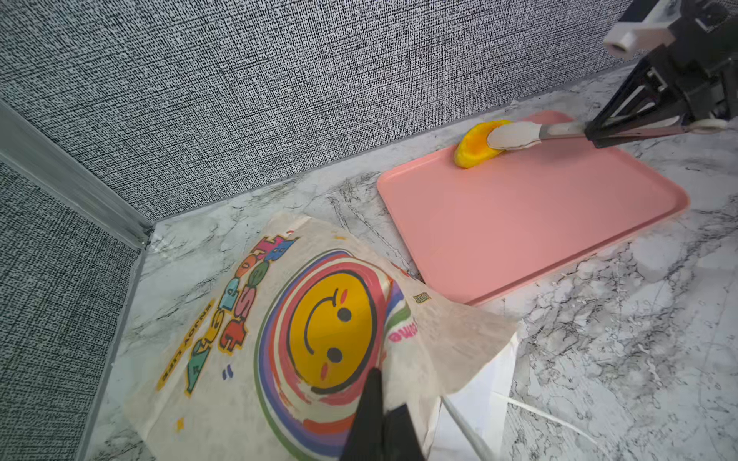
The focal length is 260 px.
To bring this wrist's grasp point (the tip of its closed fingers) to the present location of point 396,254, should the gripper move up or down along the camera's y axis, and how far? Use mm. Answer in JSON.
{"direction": "up", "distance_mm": 26}

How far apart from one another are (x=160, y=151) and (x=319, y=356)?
0.511 m

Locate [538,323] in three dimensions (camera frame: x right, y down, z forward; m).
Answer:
(0.185, 0.095, 0.298)

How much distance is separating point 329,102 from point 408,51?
162mm

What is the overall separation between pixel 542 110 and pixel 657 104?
297mm

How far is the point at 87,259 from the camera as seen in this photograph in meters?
0.420

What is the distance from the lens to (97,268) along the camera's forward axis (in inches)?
16.88

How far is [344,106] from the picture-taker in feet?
1.599

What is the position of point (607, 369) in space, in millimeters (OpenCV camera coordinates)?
(235, 129, 264)

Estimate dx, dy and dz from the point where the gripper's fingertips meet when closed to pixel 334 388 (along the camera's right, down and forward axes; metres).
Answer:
(-0.018, 0.009, 0.014)

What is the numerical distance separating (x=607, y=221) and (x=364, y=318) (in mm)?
407

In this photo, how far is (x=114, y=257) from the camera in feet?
1.519

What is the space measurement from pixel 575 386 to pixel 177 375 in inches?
14.05

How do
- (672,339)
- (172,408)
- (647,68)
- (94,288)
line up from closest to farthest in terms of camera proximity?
(172,408), (647,68), (672,339), (94,288)

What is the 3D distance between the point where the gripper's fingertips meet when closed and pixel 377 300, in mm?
38

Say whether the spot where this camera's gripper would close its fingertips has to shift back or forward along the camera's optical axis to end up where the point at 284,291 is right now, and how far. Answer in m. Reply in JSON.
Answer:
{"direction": "forward", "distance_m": 0.068}

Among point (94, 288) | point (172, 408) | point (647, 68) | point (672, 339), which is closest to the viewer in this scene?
point (172, 408)

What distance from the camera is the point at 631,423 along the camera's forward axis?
23.9 centimetres

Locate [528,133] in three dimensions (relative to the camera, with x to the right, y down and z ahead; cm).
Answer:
(22.7, -14.6, 39.1)

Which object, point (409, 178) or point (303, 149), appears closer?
point (409, 178)

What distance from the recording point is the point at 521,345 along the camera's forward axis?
0.942 ft

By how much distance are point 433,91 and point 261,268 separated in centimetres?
47.5

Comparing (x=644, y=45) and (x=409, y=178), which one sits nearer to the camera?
(x=644, y=45)

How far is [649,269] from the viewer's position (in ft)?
1.037

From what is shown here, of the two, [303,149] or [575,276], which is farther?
[303,149]

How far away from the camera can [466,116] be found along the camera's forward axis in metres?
0.568

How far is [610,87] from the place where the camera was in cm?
54.5
